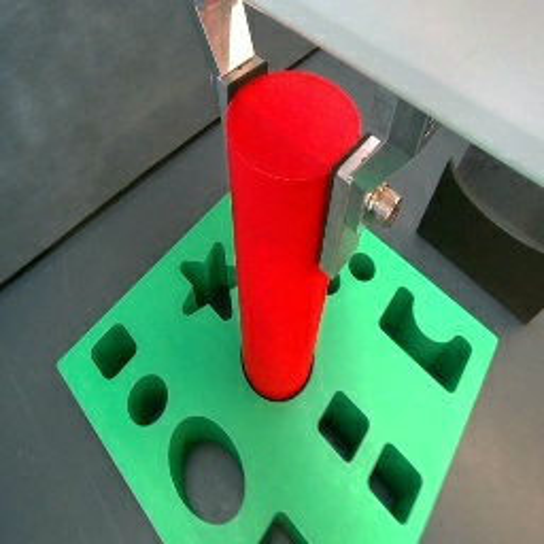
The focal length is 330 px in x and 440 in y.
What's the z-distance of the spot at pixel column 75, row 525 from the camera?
9.1 in.

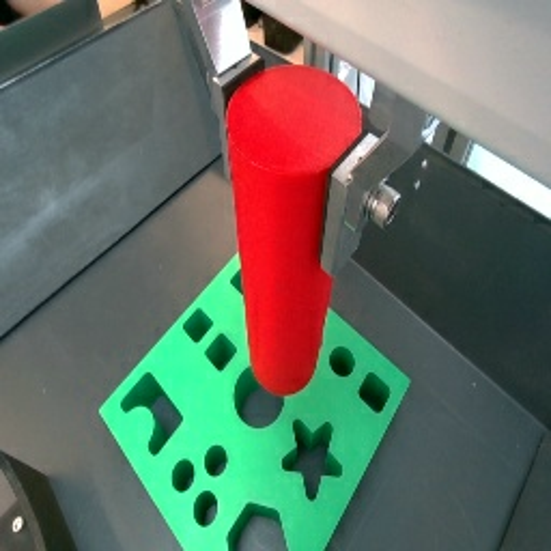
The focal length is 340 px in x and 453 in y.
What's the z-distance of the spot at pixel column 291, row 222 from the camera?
4.8 in.

